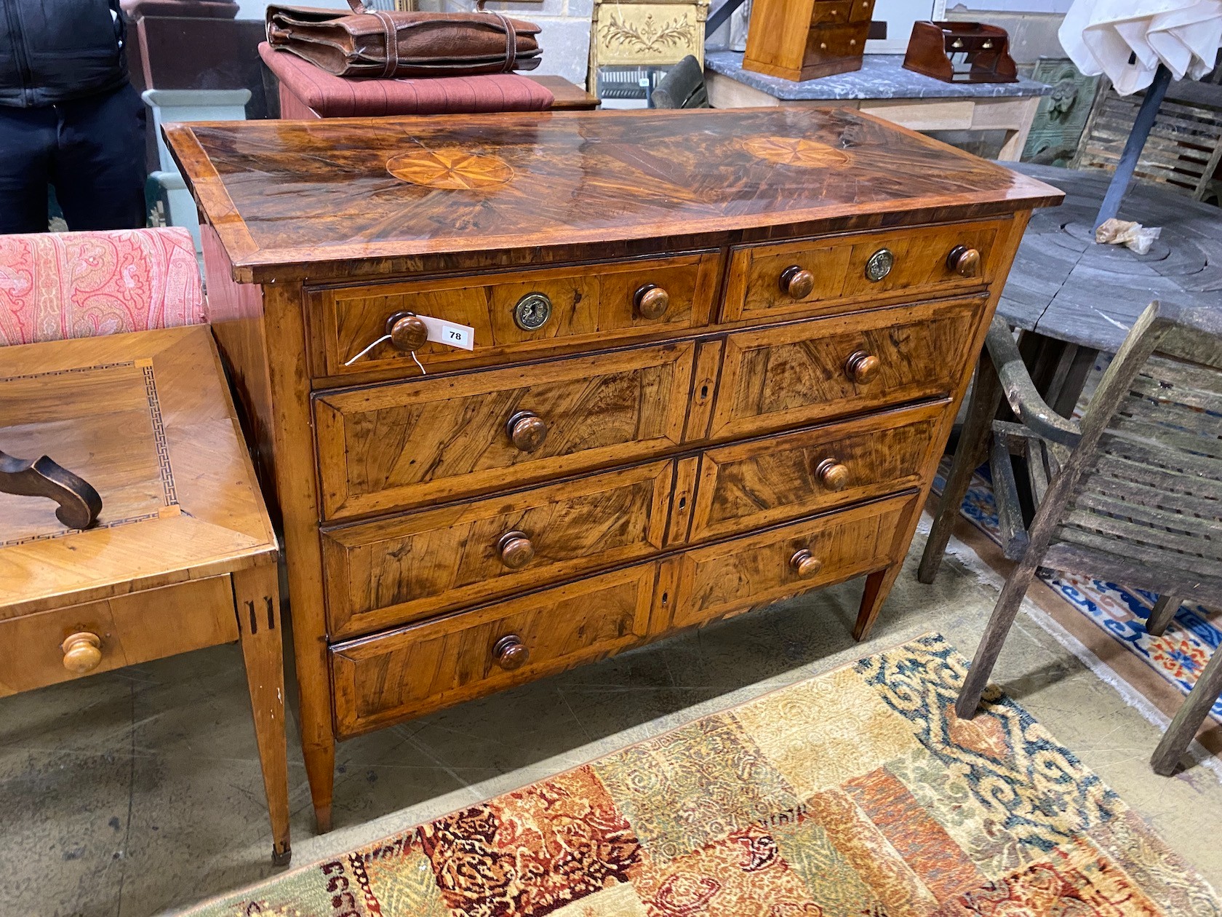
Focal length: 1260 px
<question>Which is the longer object end to end, the inlaid marquetry top near (x=564, y=181) or the drawer front near (x=502, y=322)? Reply in plain English.</question>
<answer>Measured along its longest side, the larger of the inlaid marquetry top near (x=564, y=181) and the drawer front near (x=502, y=322) is the inlaid marquetry top.</answer>
<question>Could you tell me whether the tapered leg near (x=267, y=690) would fit into a gap 2.5 centimeters wide?</question>
<answer>No.</answer>
<question>What's the as-the-crow-flies distance from the drawer front near (x=502, y=322) to the tapered leg near (x=267, y=690)? A rough figure will do. Reply in plain English.</question>
<answer>The direct distance between the drawer front near (x=502, y=322) and the tapered leg near (x=267, y=690) works out to 63 centimeters.</answer>
<question>Depth-wise, which is further back, the inlaid marquetry top near (x=564, y=181) or the grey marble table top near (x=868, y=81)? Reply in plain English.</question>
<answer>Comparing the grey marble table top near (x=868, y=81) and the inlaid marquetry top near (x=564, y=181), the more distant object is the grey marble table top.</answer>
